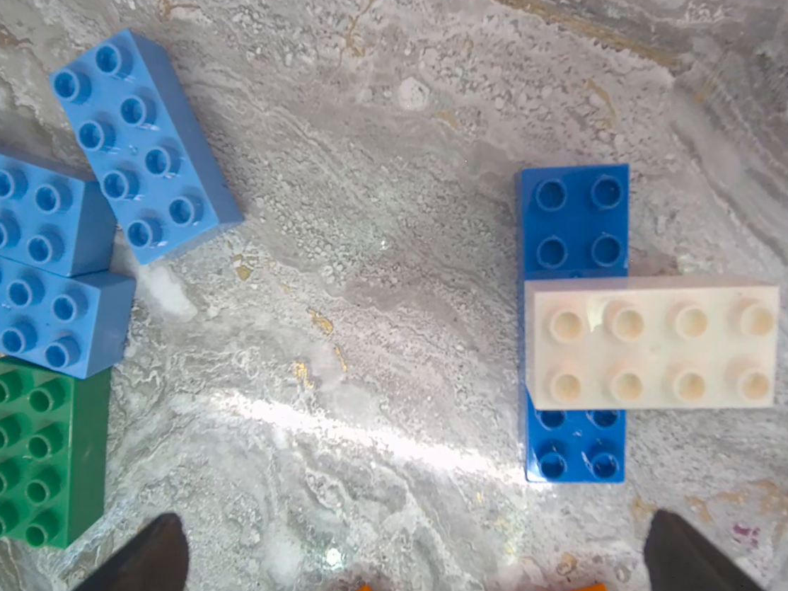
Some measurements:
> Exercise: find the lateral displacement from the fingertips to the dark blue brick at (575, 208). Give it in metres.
0.048 m right
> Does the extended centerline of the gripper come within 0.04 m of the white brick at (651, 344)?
nope
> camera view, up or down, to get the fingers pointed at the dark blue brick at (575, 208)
up
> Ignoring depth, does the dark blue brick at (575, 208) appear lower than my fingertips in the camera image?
nope
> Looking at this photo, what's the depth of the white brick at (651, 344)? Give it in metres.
0.129 m
